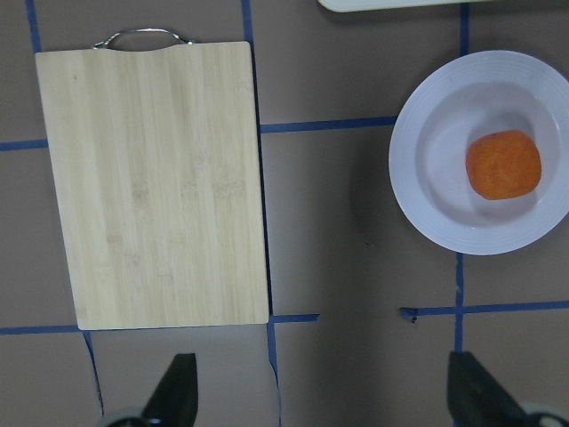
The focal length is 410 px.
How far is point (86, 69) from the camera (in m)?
0.462
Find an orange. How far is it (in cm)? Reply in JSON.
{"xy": [502, 159], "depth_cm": 43.9}
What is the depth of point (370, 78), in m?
0.467
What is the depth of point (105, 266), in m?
0.505
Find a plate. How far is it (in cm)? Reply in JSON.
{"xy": [483, 93], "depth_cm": 45.1}
